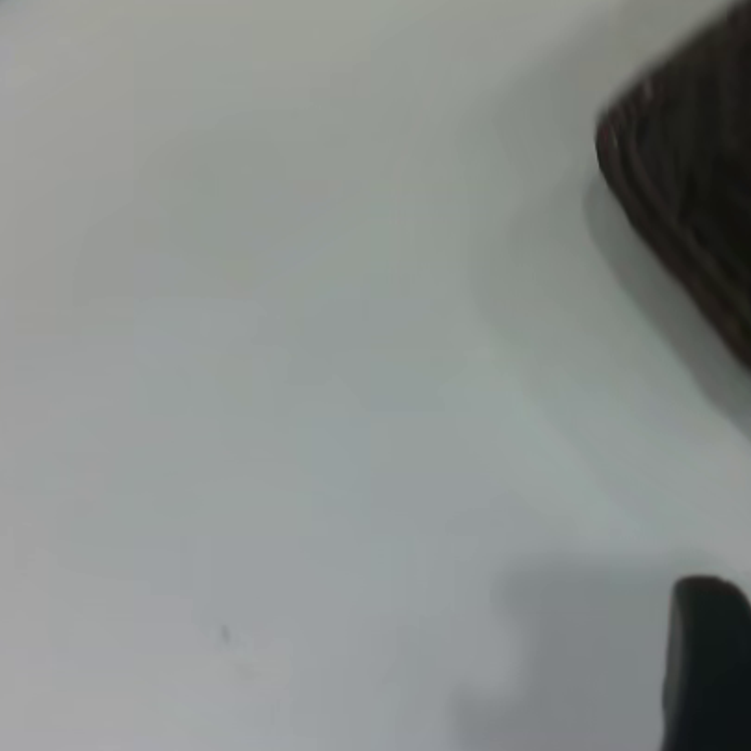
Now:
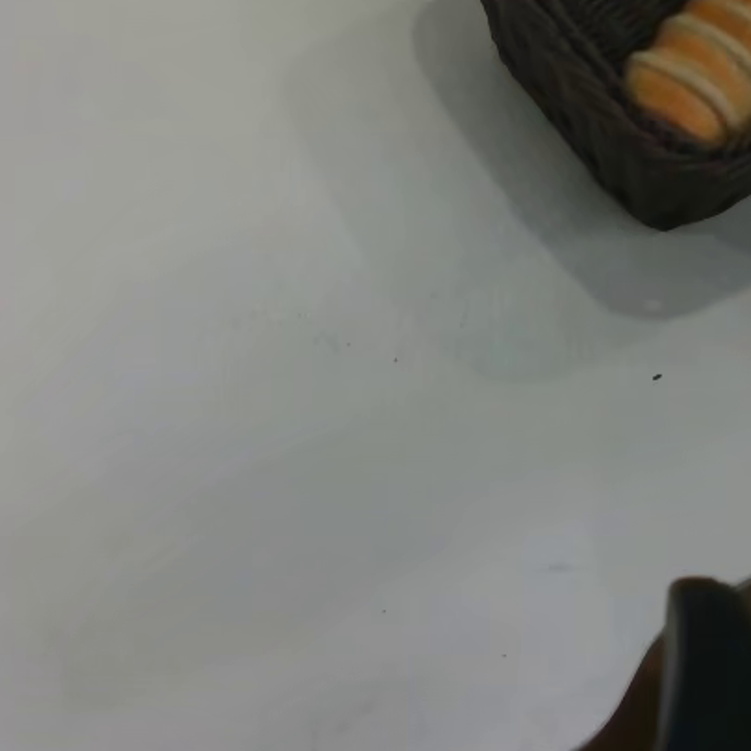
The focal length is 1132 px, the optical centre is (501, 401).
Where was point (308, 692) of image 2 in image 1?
out of view
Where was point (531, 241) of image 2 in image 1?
[719, 421]
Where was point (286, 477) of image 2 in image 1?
[536, 667]
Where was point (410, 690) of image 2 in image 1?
out of view
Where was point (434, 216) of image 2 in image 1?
[628, 403]
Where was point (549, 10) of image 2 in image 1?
[735, 307]
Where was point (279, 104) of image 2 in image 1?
[472, 302]
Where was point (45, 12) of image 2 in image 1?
[248, 228]
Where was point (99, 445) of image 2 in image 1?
[381, 651]
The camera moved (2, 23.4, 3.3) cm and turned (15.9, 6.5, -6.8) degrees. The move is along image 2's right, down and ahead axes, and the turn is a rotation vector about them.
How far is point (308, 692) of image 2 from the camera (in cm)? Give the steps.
In image 1: out of view, so can't triangulate
Depth by eye ≈ 41.2 cm
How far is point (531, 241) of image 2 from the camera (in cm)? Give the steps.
In image 1: (719, 421)
Lens distortion: small
Without the rotation = (719, 421) rotated by (-15.9, -6.5, 6.8) degrees = (572, 761)
Parallax in y = 761 - 241 = 520 px
Pixels from centre = 761 - 401 = 360 px
Depth = (focal length · move down - pixels from centre · move ahead) / parallax = (1132 · 23.4 - 360 · 3.3) / 520 = (26488.8 - 1188) / 520 = 25300.8 / 520 = 48.7 cm
